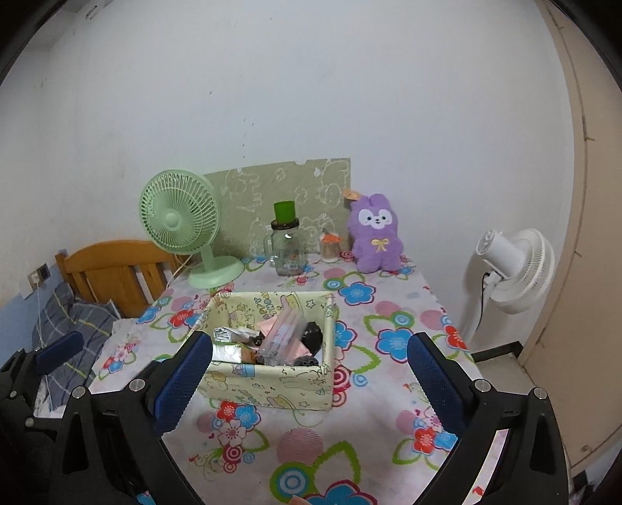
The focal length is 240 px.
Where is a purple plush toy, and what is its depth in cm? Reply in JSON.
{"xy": [372, 223], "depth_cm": 59.2}
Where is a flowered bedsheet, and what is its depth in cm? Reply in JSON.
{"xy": [381, 442], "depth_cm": 22.5}
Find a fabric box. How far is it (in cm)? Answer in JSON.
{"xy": [305, 388], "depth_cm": 25.0}
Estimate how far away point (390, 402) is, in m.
0.276
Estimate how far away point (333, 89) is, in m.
0.521
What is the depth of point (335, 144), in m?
0.598
